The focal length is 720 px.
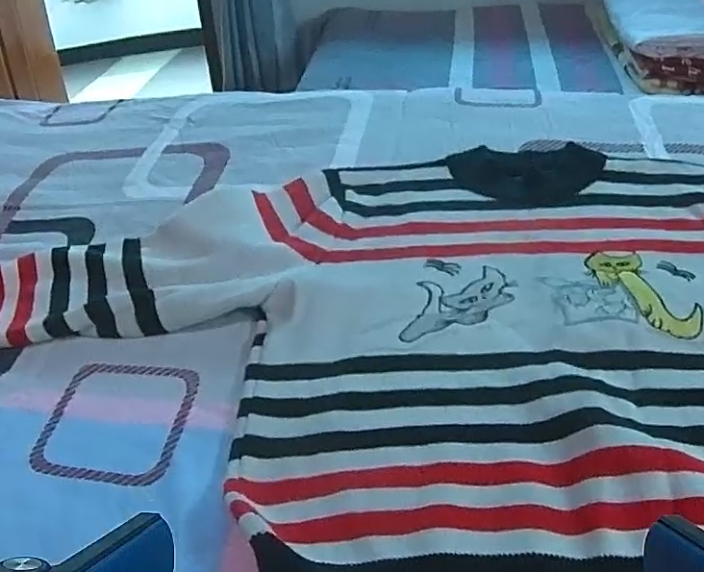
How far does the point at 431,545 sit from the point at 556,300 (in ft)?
0.782

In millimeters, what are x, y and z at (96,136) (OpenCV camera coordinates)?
(-333, -199, 888)

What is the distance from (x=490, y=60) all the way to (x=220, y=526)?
5.310 feet

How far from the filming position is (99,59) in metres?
3.693

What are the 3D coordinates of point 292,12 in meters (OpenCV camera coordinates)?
(-0.201, -0.887, 2.219)

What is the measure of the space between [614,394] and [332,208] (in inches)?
12.72

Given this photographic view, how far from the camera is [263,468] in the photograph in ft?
1.437

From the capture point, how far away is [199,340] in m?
0.553

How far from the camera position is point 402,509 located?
40.4 centimetres

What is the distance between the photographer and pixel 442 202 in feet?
2.202

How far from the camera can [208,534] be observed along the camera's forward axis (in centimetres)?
41.2

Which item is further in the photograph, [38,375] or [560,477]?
[38,375]

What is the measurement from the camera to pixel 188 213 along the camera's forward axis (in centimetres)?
66.8

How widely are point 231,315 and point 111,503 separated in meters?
0.191

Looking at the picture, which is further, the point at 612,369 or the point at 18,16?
the point at 18,16

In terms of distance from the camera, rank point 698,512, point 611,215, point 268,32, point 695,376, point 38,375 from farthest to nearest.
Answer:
point 268,32
point 611,215
point 38,375
point 695,376
point 698,512

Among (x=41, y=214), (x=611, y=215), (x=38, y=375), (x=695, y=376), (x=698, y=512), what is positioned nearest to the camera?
(x=698, y=512)

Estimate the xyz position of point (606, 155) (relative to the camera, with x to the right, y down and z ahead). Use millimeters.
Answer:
(262, -140, 715)

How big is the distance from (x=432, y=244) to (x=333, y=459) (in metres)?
0.240

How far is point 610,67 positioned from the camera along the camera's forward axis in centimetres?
171.1

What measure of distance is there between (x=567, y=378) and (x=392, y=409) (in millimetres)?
120

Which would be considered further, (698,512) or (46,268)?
(46,268)

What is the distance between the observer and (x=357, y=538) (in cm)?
39.1
